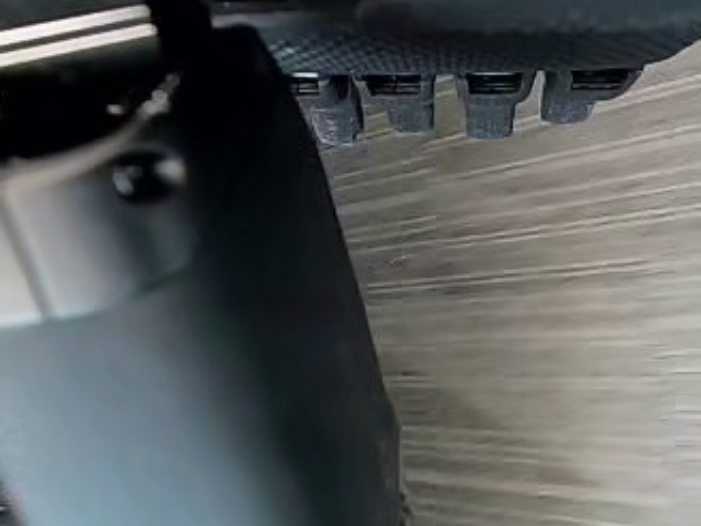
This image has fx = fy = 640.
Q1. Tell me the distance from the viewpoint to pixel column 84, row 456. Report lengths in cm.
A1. 5.1 cm

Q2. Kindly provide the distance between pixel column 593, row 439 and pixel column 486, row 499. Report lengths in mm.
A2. 153 mm

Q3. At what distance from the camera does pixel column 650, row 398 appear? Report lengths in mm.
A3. 587 mm

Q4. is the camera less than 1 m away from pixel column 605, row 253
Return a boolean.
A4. true

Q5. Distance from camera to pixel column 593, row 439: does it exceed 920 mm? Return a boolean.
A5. false

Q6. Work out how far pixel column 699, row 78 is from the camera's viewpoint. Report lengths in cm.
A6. 54.4 cm

